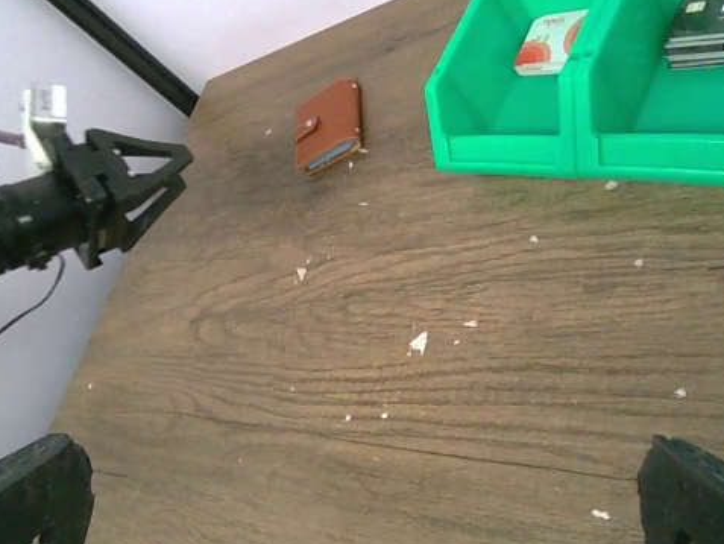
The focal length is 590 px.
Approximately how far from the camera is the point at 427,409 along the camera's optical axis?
41.1cm

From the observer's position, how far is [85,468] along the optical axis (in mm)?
94

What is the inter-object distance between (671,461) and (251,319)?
50.8 cm

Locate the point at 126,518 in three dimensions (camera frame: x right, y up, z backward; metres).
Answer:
(-0.215, -0.226, -0.540)

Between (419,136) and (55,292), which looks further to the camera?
(55,292)

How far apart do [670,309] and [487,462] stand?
142 mm

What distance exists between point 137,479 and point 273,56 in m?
0.574

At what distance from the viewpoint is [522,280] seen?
1.358ft

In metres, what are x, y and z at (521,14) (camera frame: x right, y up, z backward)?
(0.137, 0.221, -0.503)

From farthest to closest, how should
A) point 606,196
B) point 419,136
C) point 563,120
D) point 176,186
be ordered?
point 419,136, point 176,186, point 606,196, point 563,120

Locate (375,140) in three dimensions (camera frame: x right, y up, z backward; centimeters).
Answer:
(1.3, 13.2, -59.2)

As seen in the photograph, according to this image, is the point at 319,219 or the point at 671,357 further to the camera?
the point at 319,219

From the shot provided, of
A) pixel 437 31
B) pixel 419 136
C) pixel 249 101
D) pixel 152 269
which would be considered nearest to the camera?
pixel 419 136

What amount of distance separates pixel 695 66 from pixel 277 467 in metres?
0.424

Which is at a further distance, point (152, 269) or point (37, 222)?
point (152, 269)

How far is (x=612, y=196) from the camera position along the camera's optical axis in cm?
40.3

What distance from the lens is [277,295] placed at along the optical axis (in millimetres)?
566

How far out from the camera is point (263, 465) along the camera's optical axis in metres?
0.474

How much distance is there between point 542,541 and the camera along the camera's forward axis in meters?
0.328

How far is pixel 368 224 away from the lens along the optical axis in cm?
53.8

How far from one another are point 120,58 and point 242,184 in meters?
0.355

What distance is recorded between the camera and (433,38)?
0.618m

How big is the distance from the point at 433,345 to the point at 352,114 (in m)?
0.284
